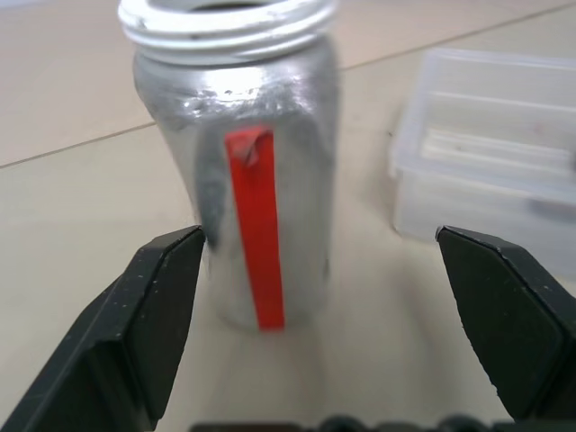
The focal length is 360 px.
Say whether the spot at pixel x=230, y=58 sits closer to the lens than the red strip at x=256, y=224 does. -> yes
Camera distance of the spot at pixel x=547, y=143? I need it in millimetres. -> 196mm
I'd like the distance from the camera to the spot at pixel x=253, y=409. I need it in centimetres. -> 11.0cm
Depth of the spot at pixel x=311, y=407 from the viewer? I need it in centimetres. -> 11.1cm
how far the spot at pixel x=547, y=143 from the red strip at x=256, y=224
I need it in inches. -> 7.5in
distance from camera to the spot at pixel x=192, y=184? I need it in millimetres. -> 87mm
